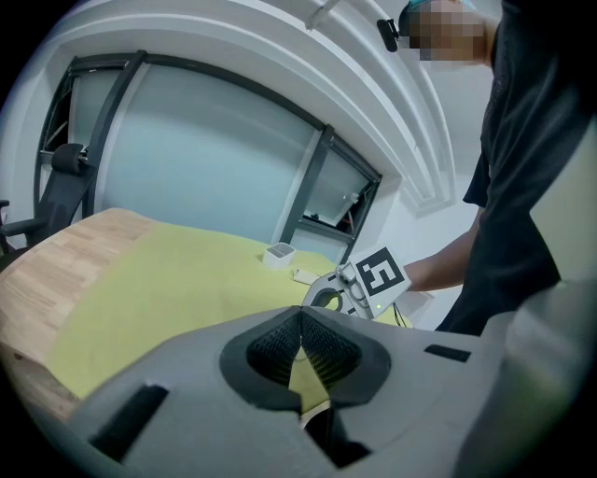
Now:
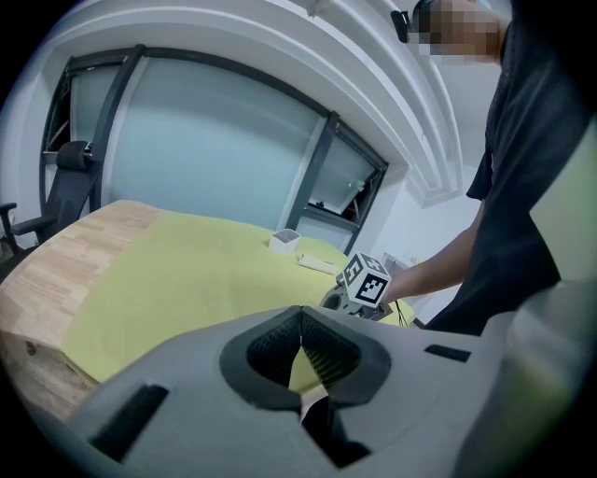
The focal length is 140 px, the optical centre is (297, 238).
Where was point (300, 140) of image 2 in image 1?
[296, 153]
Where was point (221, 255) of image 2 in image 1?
[212, 270]
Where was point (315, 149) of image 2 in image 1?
[310, 162]
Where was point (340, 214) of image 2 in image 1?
[334, 226]
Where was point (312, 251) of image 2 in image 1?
[307, 266]
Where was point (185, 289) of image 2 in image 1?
[173, 308]
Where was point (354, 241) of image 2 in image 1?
[349, 253]
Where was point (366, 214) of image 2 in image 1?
[360, 225]
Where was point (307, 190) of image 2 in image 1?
[302, 203]
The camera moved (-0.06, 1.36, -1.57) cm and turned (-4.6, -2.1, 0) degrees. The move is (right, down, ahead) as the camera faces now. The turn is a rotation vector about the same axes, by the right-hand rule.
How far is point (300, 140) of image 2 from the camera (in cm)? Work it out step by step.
Match in image 1: (296, 153)
Lens distortion: too large to triangulate
Estimated depth ≈ 100.8 cm
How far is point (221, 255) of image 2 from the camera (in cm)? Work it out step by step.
Match in image 1: (212, 270)
Lens distortion: too large to triangulate
Estimated depth ≈ 43.3 cm
